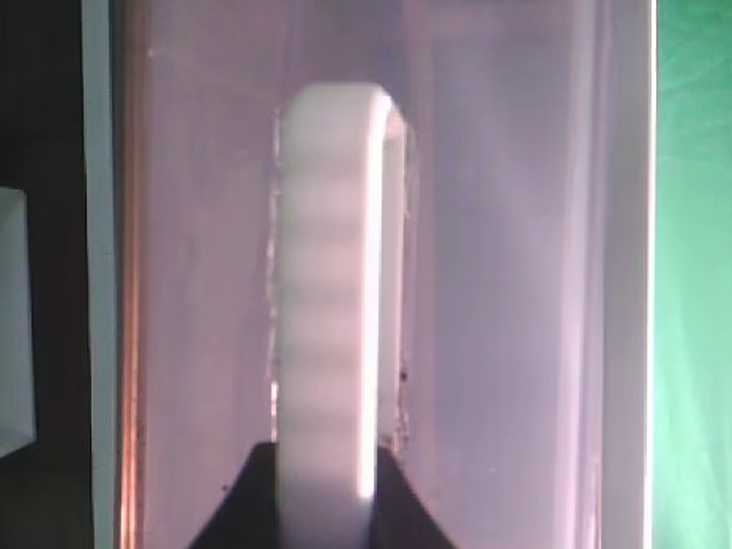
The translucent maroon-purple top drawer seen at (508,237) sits 26.9 cm from the camera.
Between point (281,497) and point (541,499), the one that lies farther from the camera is point (541,499).
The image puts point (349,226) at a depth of 9.5 cm.
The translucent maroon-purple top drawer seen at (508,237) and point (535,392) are 5.4 cm apart.
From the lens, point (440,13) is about 27.6 cm away.
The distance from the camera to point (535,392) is 26.9 cm.
